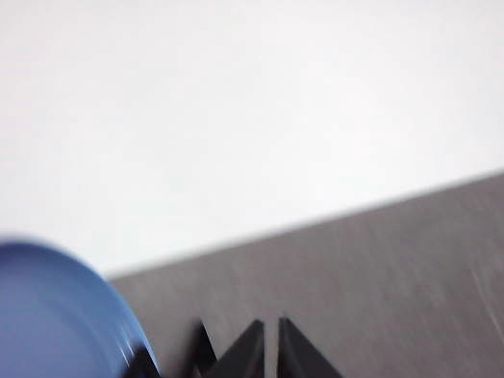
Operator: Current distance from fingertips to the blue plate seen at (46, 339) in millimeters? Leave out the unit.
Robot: 249
